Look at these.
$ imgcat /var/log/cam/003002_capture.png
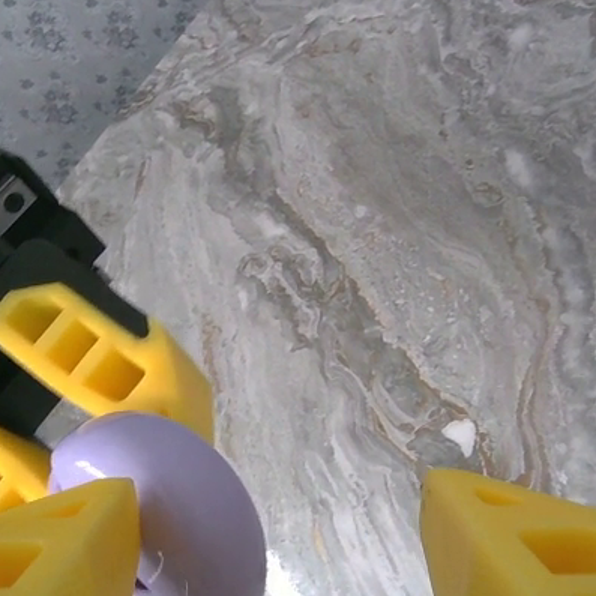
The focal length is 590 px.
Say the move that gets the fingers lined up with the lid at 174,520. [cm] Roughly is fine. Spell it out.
Left two centimetres, down one centimetre
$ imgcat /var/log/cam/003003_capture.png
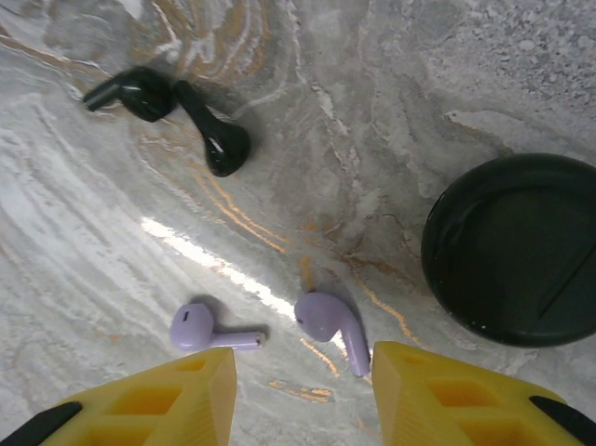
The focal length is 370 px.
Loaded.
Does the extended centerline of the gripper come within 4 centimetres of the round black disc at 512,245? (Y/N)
N
